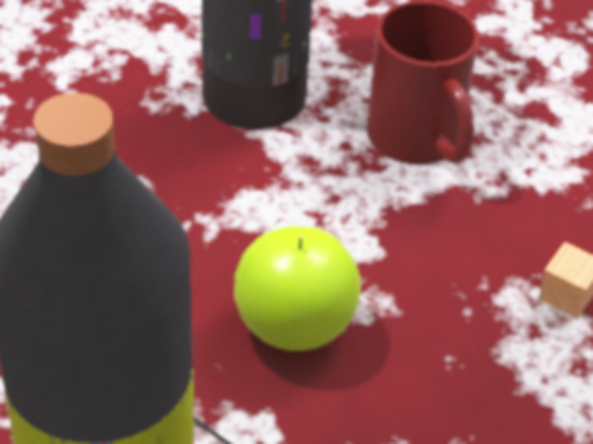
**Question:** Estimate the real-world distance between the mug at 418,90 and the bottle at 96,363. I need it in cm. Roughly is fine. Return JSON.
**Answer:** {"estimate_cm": 41}

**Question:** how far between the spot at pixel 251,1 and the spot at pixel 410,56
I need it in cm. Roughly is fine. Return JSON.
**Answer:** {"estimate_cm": 14}

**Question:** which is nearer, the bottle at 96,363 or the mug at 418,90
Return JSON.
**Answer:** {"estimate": "bottle"}

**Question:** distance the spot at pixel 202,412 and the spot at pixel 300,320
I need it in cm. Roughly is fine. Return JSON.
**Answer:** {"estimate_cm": 8}

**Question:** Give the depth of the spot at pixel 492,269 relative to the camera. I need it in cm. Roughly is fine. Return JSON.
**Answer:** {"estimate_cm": 94}

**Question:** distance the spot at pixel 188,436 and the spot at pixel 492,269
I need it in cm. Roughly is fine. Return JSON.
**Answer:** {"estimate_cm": 31}

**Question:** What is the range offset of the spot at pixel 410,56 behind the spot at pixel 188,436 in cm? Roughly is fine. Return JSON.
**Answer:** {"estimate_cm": 32}

